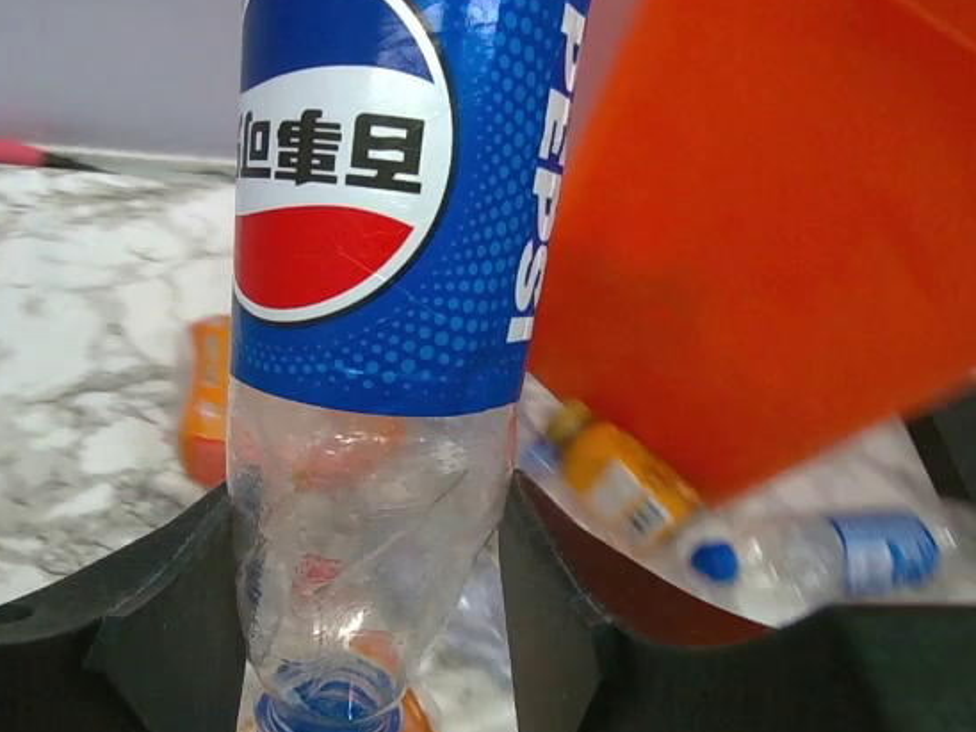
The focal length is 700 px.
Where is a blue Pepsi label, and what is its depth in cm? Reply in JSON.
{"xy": [408, 84], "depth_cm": 9.5}
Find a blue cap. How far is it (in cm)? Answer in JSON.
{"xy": [716, 561], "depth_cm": 47.1}
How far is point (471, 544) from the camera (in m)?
0.13
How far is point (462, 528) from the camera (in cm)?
12.2
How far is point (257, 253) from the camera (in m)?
0.11
